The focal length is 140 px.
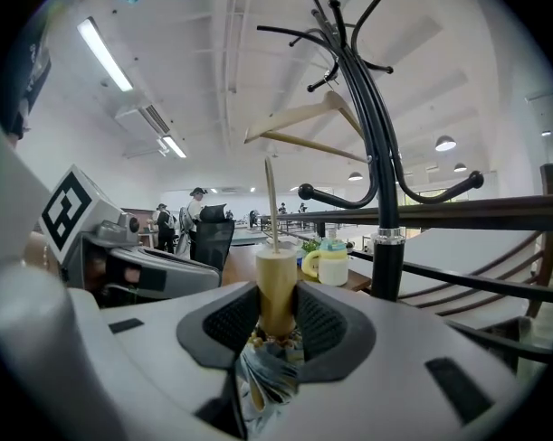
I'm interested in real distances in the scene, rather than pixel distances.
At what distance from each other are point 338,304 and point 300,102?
381.3cm

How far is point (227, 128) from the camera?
3.16m

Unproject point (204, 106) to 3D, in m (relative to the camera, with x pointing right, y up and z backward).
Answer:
(-1.609, 2.532, -2.267)

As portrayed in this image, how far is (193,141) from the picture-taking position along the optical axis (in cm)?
344.2

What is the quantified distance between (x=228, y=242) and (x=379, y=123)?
3.992 ft

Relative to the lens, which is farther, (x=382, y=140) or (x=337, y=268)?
(x=337, y=268)

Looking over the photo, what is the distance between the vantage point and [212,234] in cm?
126.1

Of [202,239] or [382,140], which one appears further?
[202,239]

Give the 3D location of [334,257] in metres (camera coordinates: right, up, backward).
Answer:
(0.212, -0.135, -0.473)

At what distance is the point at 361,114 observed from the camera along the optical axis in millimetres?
171

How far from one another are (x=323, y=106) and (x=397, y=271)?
0.31m

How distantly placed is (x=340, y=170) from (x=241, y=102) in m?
4.11

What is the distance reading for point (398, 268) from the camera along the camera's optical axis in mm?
163

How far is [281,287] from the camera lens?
9.8 centimetres

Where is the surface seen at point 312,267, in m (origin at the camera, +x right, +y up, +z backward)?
(0.149, -0.193, -0.542)

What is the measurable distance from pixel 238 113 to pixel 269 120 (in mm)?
3730

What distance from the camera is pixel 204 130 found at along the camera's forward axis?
3.10m

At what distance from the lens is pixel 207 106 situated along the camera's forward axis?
2290mm

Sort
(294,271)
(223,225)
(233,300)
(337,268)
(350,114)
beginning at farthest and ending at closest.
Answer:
(223,225)
(337,268)
(350,114)
(294,271)
(233,300)

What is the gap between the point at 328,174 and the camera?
4785 millimetres

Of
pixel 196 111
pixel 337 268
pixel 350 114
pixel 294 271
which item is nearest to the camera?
pixel 294 271

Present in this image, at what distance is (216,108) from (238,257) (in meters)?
3.34

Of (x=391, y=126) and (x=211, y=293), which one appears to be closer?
(x=211, y=293)
